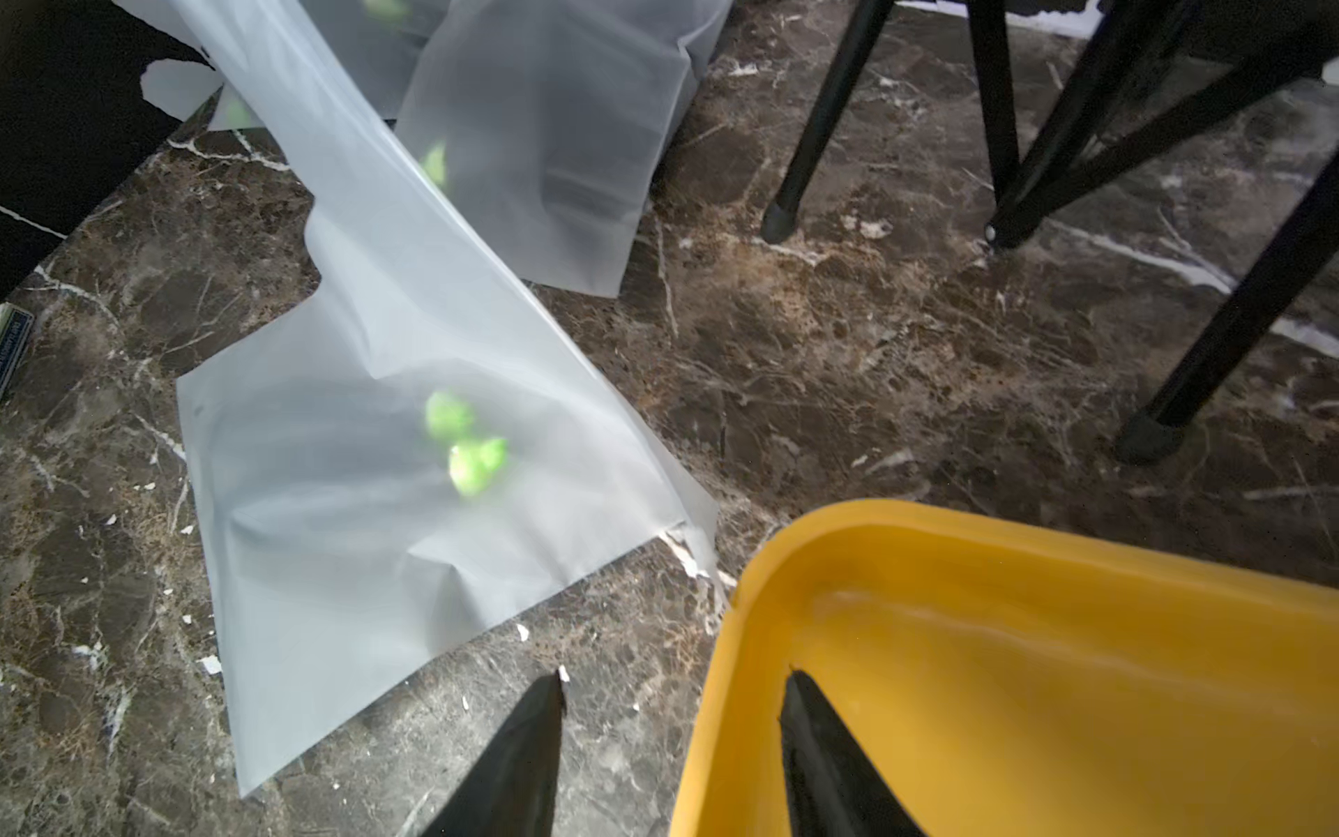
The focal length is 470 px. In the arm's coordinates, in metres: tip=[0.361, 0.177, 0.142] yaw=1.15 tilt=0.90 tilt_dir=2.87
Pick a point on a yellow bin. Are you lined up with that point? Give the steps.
Yellow bin: pixel (1062, 684)
Going straight down, the gripper lands at: (696, 686)
Gap right in the image ≈ 0.133 m
Gap up in the image ≈ 0.001 m
Image right, in the arm's axes = (cos(yaw), sin(yaw)) = (cos(1.15), sin(1.15)) = (0.408, 0.913)
Image up, in the arm's axes = (-sin(yaw), cos(yaw)) = (-0.913, 0.408)
Move = gap right × image right + gap up × image up = 0.133 × (0.408, 0.913) + 0.001 × (-0.913, 0.408) = (0.053, 0.122) m
Target = tip + move = (0.361, 0.177) + (0.053, 0.122) = (0.414, 0.299) m
Distance to move = √(0.053² + 0.122²) = 0.133 m
Lined up (within 0.02 m)? 0.133 ≥ 0.02, so no
